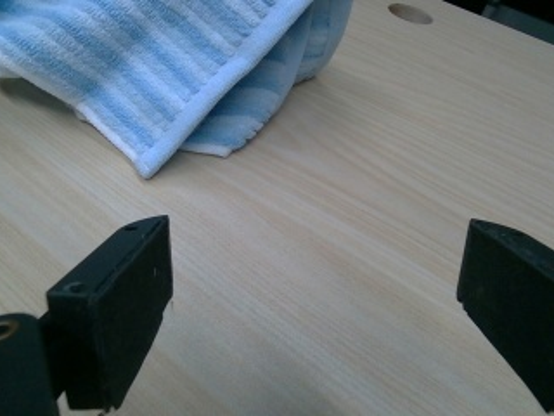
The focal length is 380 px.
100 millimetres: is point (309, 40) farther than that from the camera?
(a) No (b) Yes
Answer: (b)
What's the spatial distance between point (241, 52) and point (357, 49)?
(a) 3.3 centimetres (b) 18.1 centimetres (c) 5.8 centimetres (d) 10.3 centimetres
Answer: (b)
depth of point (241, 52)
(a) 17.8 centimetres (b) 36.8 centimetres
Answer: (a)
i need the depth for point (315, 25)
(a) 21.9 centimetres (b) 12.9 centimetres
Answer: (a)
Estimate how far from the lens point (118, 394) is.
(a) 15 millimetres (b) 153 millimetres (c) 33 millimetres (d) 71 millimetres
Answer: (d)
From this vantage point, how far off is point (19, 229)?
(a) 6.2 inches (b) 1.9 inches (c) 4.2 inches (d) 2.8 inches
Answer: (a)
